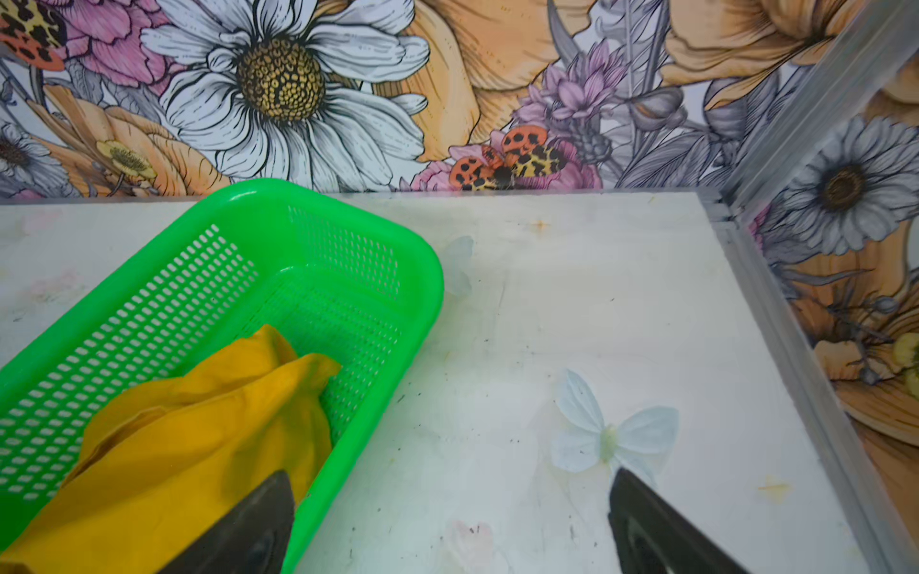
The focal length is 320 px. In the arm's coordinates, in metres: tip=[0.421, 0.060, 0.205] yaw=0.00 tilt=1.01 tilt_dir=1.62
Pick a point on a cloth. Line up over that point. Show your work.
Cloth: pixel (186, 441)
Spot straight below the gripper: (466, 502)
Offset right in the picture: about -0.190 m
Offset up in the picture: about 0.034 m
Picture right, in the arm's axes = (cos(yaw), sin(yaw)) = (cos(0.00), sin(0.00)) = (1.000, 0.000)
Picture up, in the arm's axes = (-sin(yaw), cos(yaw)) = (0.000, 1.000)
Move = offset right * picture right + offset up * picture up = -0.190 * (1.000, 0.000) + 0.034 * (0.000, 1.000) = (-0.190, 0.034) m
New position = tip + move = (0.421, 0.060) + (-0.190, 0.034) = (0.231, 0.094) m
Distance to move = sqrt((-0.190)^2 + 0.034^2) = 0.193 m
Lined up before the move (within 0.02 m)? 0.193 >= 0.02, so no
